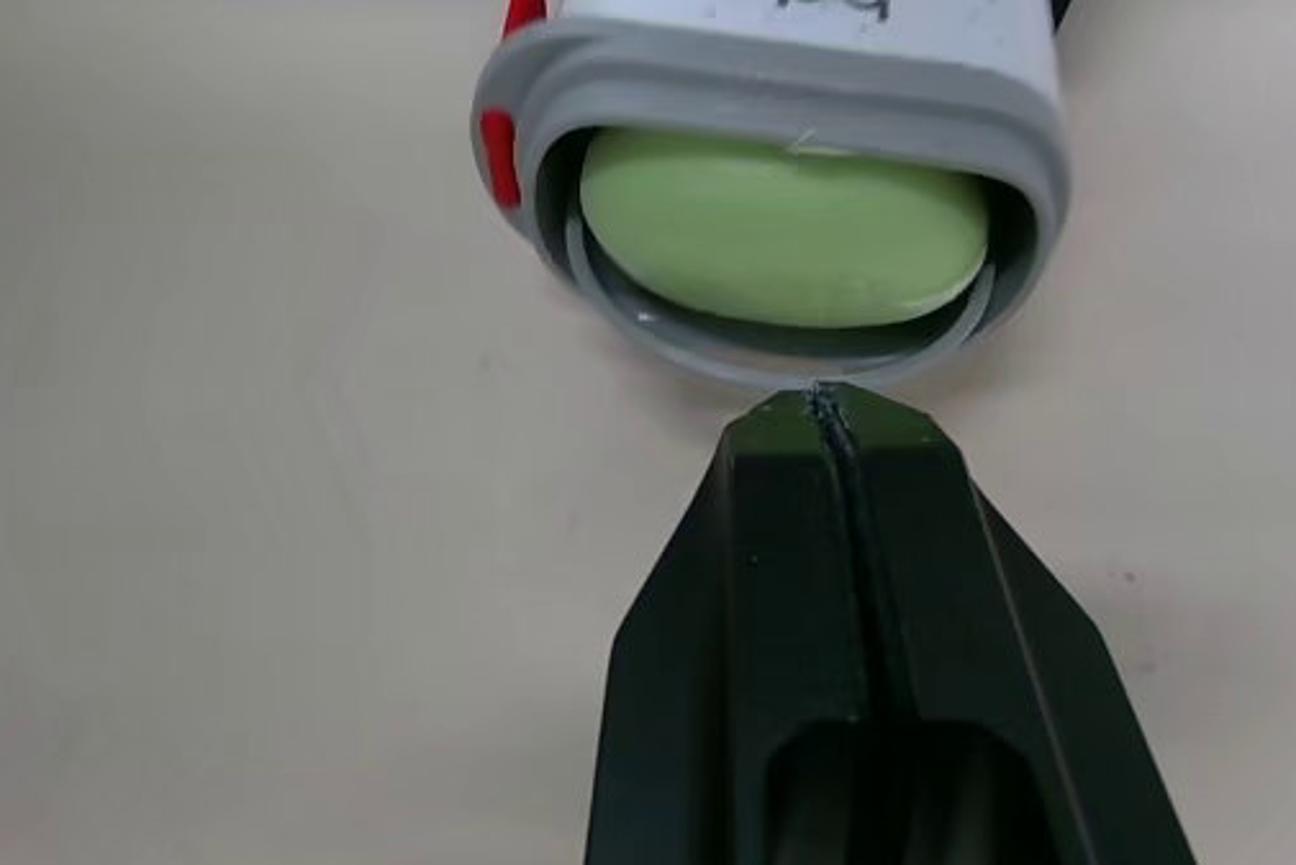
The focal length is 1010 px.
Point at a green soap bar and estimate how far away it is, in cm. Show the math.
Location: (730, 229)
Edge pixels: (583, 209), (982, 263)
Span in the image = sqrt((982 - 583)**2 + (263 - 209)**2) = 403 px
Physical span ~ 4.8 cm
Distance = focal length * physical span / span in the image = 1010 * 4.8 / 403 = 12.0 cm
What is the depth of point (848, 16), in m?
0.11
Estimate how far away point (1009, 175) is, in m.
0.11
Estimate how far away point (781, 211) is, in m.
0.12
